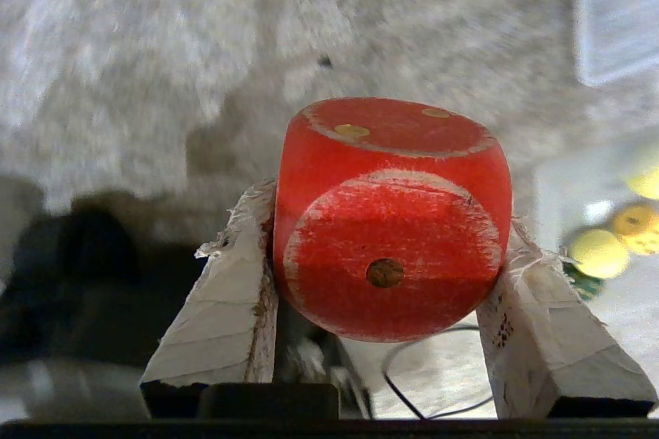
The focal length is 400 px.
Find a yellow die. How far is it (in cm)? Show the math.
Pixel: (643, 231)
Endpoints: (627, 246), (658, 215)
Size in pixels = sqrt((658 - 627)**2 + (246 - 215)**2) = 44 px
Actual size ~ 5.3 cm
Distance from the camera = focal length * actual size / size in pixels = 400 * 5.3 / 44 = 48.2 cm
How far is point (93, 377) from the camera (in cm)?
29.7
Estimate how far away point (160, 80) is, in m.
0.409
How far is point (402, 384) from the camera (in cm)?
75.8
